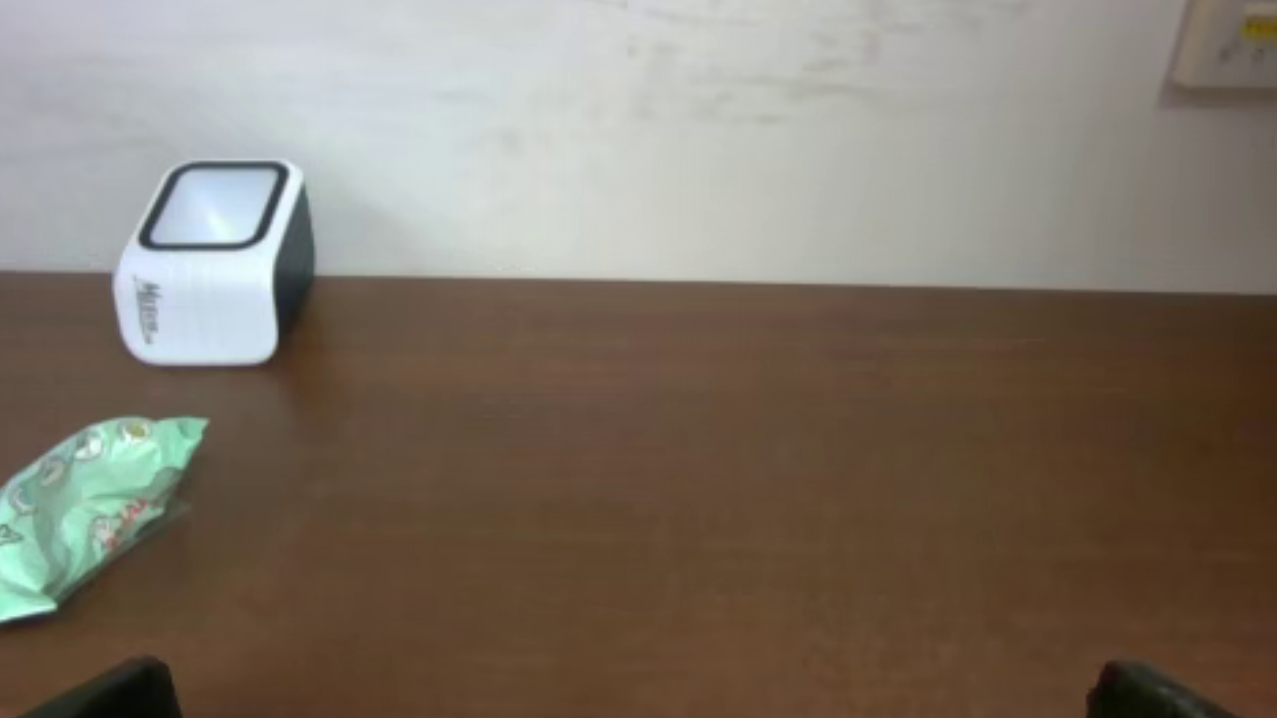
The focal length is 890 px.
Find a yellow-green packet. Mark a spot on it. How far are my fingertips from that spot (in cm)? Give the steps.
Where the fingertips would meet: at (617, 709), depth ≈ 9.5 cm
Yellow-green packet: at (36, 539), depth ≈ 32.7 cm
Forward = object depth - fingertip depth = 32.7 - 9.5 = 23.2 cm
Right of the fingertips ≈ -21.7 cm
Down from the fingertips ≈ 2.3 cm
Distance = √(forward² + right² + down²) = √(23.2² + (-21.7)² + 2.3²) = 31.8 cm
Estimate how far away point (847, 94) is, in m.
0.573
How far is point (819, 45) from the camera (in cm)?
55.8
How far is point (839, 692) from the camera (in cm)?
31.4
